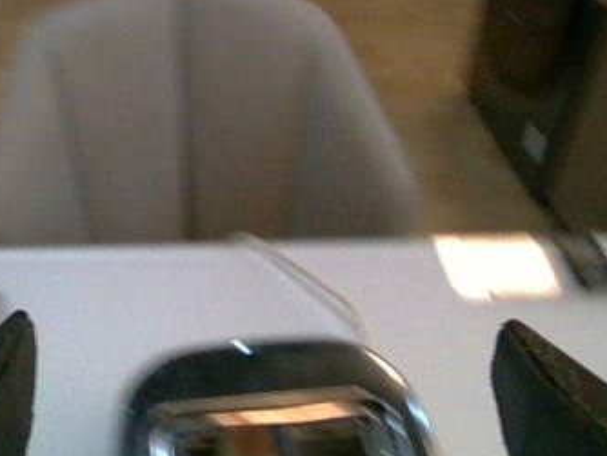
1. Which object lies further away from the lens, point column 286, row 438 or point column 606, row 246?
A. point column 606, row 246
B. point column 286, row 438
A.
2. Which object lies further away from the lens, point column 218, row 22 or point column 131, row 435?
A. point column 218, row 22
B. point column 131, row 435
A.
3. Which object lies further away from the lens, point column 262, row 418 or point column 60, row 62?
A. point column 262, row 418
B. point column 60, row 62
B.
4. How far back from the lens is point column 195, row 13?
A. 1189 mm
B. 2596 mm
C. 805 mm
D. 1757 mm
C.
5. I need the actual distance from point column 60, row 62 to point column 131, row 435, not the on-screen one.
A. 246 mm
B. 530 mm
B.
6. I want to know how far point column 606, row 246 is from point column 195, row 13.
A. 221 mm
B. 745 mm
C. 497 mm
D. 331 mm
C.
